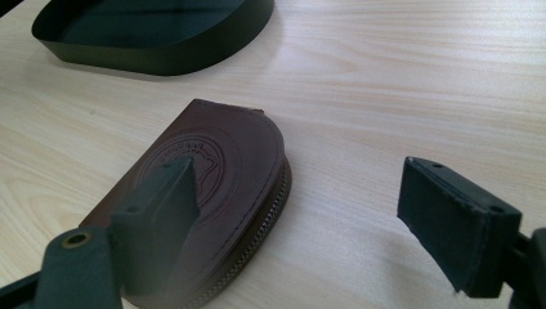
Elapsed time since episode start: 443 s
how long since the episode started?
443 s

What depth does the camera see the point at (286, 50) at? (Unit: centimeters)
Approx. 21.9 cm

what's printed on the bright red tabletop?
Tabletop isn't red, it's pale wood grain

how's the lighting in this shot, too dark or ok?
Bright enough, looks fine

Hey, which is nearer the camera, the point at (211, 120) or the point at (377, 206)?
The point at (377, 206)

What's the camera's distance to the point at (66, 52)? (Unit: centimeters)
Approx. 28.3 cm

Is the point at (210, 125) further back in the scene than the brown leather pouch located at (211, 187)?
Yep

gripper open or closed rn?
The gripper is open.

